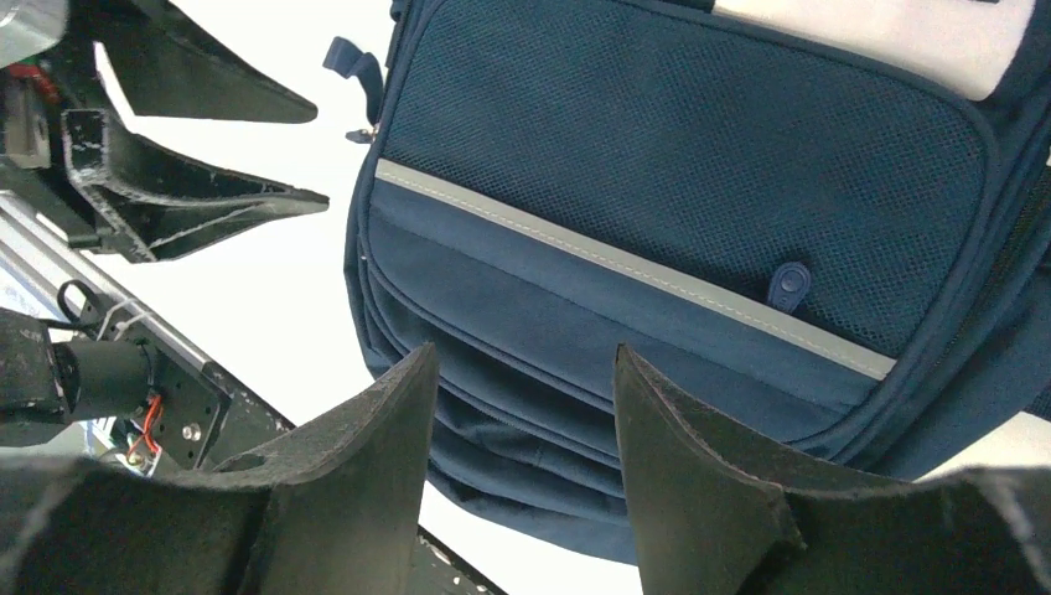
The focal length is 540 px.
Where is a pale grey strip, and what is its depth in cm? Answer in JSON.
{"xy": [694, 290], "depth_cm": 21.2}
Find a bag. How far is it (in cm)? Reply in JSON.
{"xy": [666, 180], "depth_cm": 22.0}
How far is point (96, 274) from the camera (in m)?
0.49
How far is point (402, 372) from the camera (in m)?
0.12
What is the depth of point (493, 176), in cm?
23.5
